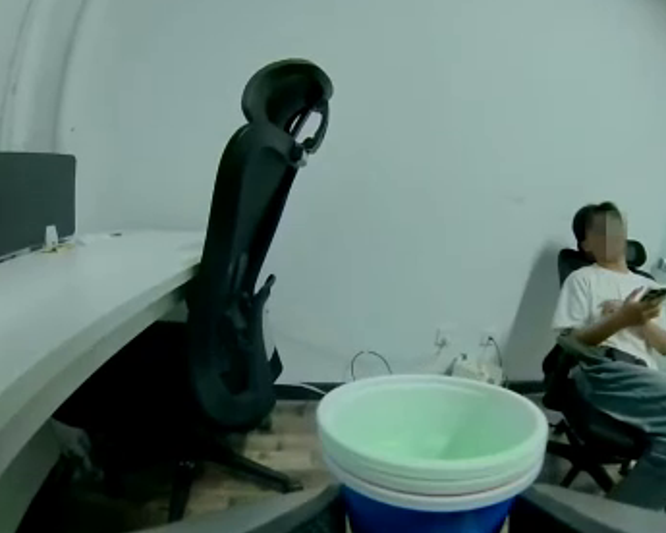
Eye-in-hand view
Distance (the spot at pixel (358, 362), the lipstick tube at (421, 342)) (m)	lipstick tube not visible
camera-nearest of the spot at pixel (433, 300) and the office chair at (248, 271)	office chair at (248, 271)
